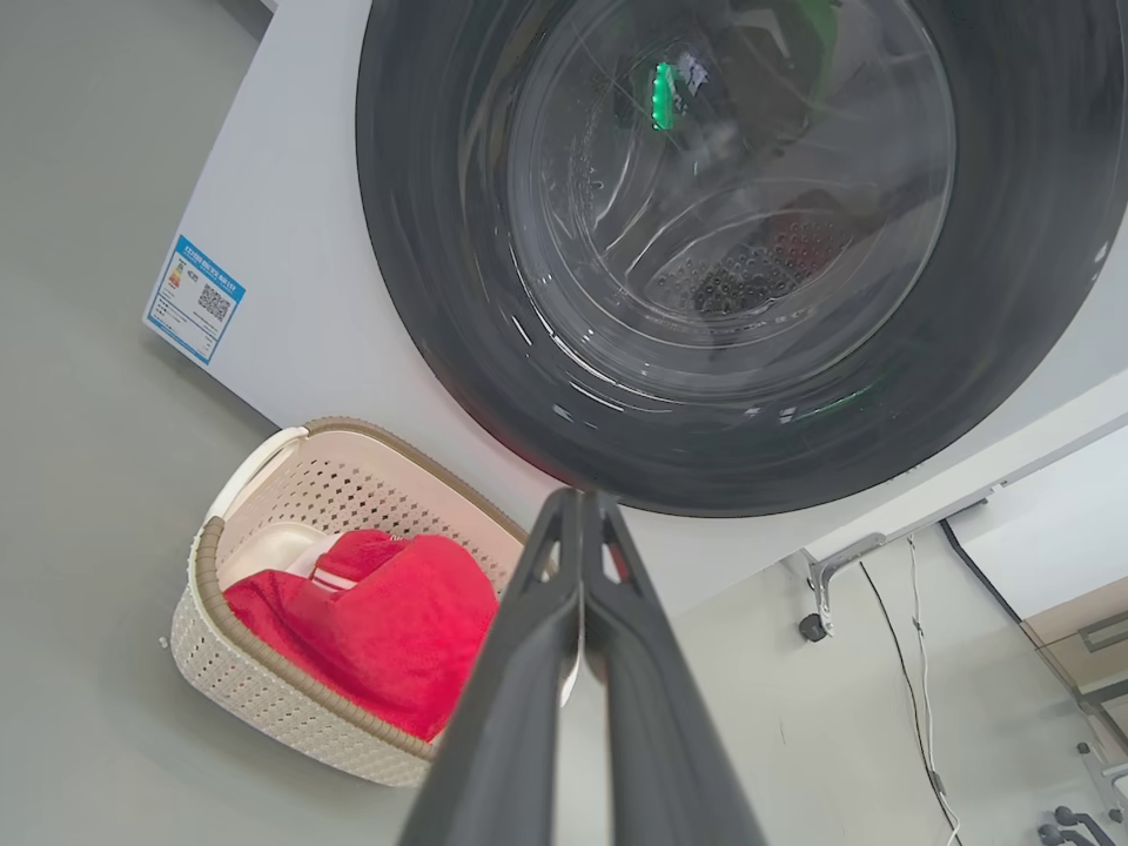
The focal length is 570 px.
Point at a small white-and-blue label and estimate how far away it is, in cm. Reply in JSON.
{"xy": [194, 303], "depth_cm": 46.3}
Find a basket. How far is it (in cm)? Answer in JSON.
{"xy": [335, 477], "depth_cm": 46.8}
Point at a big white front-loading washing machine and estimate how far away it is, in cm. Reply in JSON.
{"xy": [1040, 225], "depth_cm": 32.9}
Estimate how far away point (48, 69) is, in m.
0.530
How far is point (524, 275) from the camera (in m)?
0.420
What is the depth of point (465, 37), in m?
0.336
